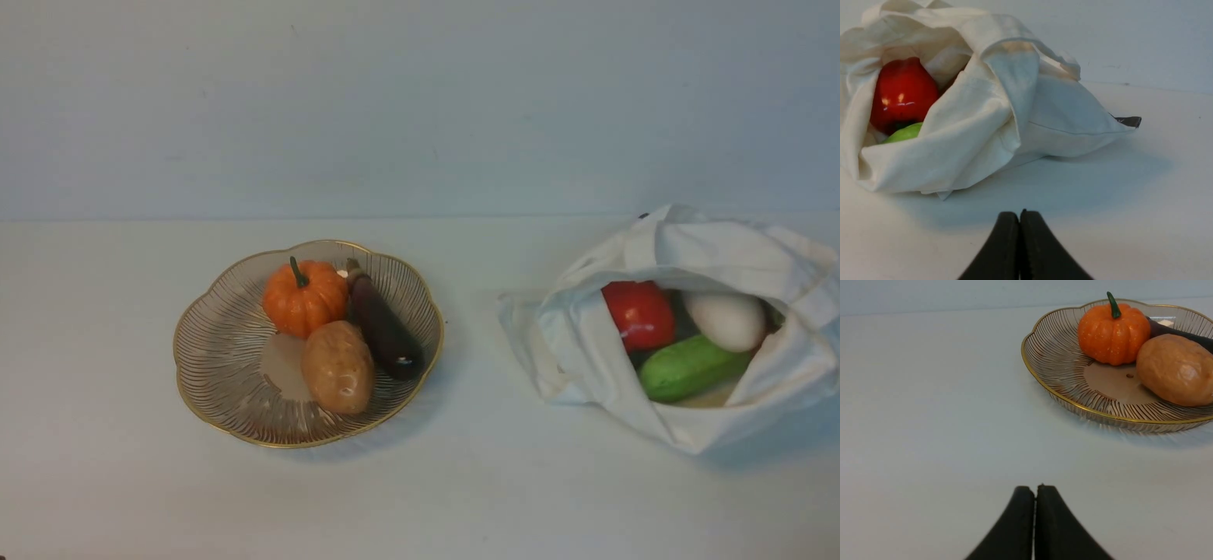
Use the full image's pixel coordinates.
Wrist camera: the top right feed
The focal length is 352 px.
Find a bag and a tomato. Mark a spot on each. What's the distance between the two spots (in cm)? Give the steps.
Bag: pixel (985, 116), depth ≈ 23.6 cm
Tomato: pixel (903, 93), depth ≈ 29.0 cm
Gap in the image plane ≈ 7.4 cm
Depth gap = 29.0 - 23.6 = 5.4 cm
Distance = sqrt(gap in the image plane^2 + depth gap^2) = sqrt(7.4^2 + 5.4^2) = 9.2 cm
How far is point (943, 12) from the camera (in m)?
0.267
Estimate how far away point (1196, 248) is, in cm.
27.7
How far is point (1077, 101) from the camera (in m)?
0.301
